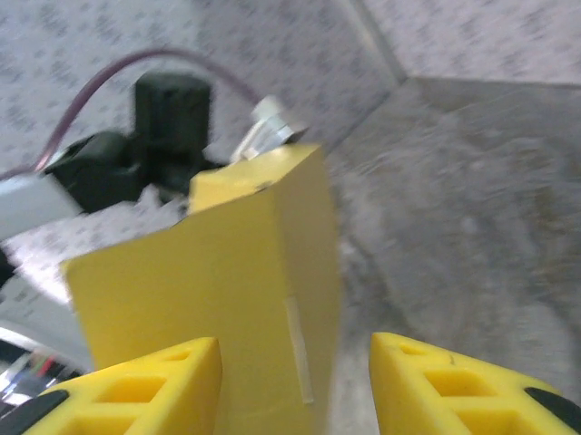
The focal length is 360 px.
Question: What's the distance to the spot at pixel (485, 24) from the camera position?
Answer: around 547 mm

Question: distance camera the spot at pixel (251, 70)
Answer: around 750 mm

Question: What depth does the camera see the spot at pixel (334, 183) at?
Answer: around 753 mm

Question: distance from camera to the spot at pixel (281, 71)?
Answer: around 771 mm

Question: Measure how far the spot at pixel (353, 263) and the spot at pixel (281, 71) are from each other.
Answer: around 460 mm

